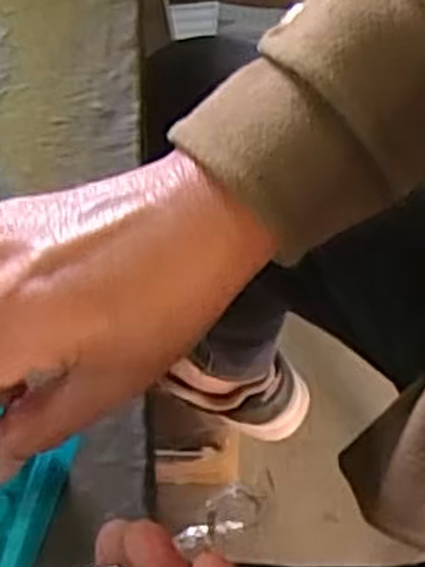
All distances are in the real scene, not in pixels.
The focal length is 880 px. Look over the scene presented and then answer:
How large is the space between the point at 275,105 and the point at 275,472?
77.5 cm

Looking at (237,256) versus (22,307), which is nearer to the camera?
(22,307)

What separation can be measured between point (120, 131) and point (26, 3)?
0.299ft

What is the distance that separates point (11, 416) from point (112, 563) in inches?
2.20

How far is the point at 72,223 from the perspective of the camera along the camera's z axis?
0.279 m

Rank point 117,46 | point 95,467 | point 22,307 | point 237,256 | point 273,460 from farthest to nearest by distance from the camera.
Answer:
1. point 273,460
2. point 117,46
3. point 95,467
4. point 237,256
5. point 22,307

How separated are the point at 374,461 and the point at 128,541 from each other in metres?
0.218

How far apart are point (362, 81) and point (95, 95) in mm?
165

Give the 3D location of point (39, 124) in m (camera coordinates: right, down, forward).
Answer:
(-0.079, -0.073, 0.402)

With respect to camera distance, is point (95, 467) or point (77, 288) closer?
point (77, 288)

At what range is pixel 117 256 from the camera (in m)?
0.271

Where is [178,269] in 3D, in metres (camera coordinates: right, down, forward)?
(-0.011, -0.005, 0.280)

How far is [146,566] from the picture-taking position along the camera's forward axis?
0.911 ft

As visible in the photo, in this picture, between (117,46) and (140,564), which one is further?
(117,46)

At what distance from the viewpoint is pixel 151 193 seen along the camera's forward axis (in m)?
0.286

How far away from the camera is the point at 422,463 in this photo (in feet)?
1.318

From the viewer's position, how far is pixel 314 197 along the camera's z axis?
291 millimetres

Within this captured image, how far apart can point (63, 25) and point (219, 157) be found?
0.179m

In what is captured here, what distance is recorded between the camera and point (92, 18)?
0.423 metres

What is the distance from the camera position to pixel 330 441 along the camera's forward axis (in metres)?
1.007

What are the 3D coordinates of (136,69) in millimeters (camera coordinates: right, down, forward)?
(-36, -102, 411)

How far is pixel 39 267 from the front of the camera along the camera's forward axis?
26.5 centimetres

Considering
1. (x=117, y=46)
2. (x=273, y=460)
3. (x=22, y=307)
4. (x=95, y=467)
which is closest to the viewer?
(x=22, y=307)
